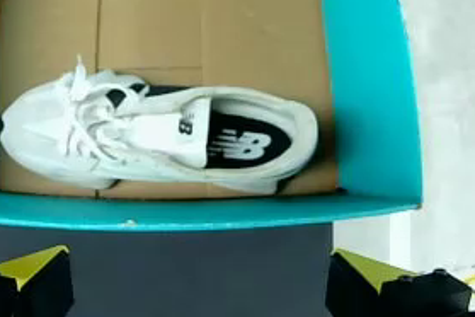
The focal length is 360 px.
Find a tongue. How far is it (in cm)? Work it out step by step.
Position in the image: (177, 133)
Endpoints: (130, 127), (207, 133)
Apparent size = √((207 - 130)² + (133 - 127)²) = 77 px
Actual size ≈ 5.9 cm
Distance from the camera = focal length · actual size / apparent size = 360 · 5.9 / 77 = 27.6 cm
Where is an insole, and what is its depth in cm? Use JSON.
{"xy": [242, 142], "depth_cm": 32.1}
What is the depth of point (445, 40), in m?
1.226
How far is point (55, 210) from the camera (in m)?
0.251
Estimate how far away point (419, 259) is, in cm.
112.0
